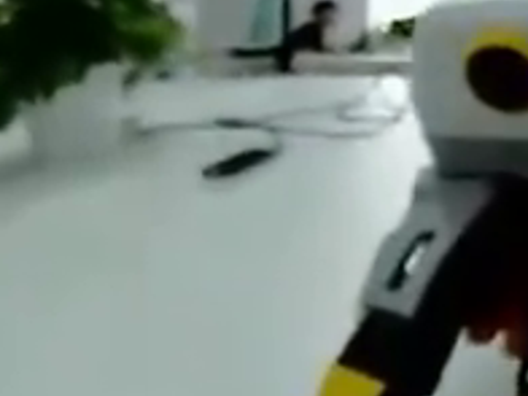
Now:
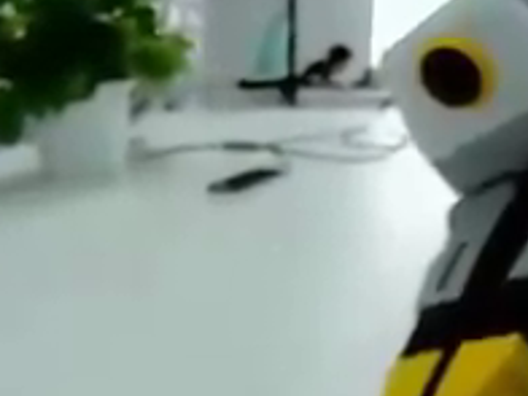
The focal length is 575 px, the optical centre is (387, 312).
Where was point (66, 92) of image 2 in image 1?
[56, 76]
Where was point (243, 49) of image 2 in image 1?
[237, 17]
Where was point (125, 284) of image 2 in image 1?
[120, 281]
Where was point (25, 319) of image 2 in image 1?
[21, 323]
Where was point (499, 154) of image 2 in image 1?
moved
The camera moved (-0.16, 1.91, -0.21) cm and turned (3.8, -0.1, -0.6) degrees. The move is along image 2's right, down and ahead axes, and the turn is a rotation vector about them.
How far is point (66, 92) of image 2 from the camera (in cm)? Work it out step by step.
In image 1: (56, 76)
Lens distortion: too large to triangulate
Depth ≈ 59.1 cm
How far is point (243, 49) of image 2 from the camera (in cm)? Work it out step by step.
In image 1: (237, 17)
Lens distortion: too large to triangulate
Depth ≈ 462.4 cm
